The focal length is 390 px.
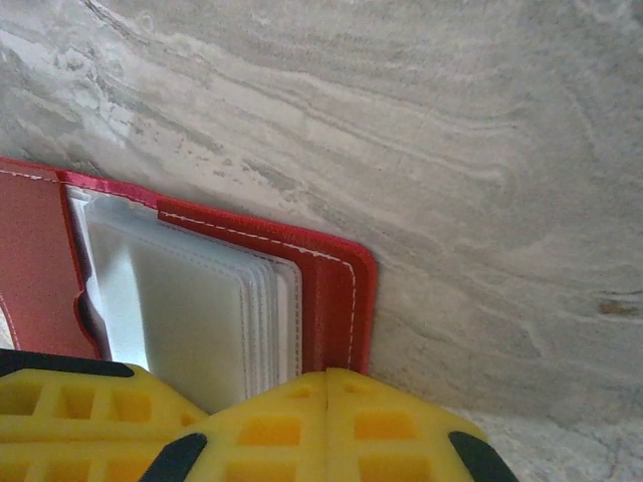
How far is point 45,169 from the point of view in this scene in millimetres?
121

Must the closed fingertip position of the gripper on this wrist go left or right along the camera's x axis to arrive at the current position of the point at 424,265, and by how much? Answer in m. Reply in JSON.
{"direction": "right", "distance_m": 0.018}

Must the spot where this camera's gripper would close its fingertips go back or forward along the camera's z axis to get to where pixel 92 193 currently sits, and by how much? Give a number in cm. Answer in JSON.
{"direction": "forward", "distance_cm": 2.1}

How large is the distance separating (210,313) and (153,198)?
0.036 metres

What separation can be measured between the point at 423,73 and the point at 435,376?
0.193ft

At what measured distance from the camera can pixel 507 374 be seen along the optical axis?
73 millimetres

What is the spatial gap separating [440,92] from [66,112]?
10.8 centimetres

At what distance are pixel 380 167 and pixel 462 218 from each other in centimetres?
1.7

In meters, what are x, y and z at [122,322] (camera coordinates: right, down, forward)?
(-0.060, 0.024, 0.116)

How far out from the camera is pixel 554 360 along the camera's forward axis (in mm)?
68

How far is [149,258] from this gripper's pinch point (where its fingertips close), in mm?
54

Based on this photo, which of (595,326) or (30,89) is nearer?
(595,326)

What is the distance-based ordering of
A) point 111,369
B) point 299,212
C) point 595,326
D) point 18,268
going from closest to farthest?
1. point 595,326
2. point 299,212
3. point 111,369
4. point 18,268

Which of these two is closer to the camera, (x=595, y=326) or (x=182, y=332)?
(x=595, y=326)

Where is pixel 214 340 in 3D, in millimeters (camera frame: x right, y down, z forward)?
(-26, 24, 94)

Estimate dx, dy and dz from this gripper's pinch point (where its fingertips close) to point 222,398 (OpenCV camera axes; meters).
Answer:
(-0.027, 0.006, 0.009)

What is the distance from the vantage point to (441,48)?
0.198 feet

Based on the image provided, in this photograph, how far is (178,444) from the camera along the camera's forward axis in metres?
0.061

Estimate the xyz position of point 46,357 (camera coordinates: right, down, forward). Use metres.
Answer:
(-0.072, 0.031, 0.102)

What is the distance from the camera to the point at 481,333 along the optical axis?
73mm

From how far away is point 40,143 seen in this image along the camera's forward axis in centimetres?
12.7

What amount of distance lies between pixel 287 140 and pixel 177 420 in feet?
0.245

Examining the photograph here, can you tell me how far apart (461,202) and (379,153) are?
17 mm

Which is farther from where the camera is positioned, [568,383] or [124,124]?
[124,124]

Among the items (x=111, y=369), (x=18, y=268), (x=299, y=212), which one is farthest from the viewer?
(x=18, y=268)

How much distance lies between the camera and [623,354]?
0.062m

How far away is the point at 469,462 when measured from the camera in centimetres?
5.5
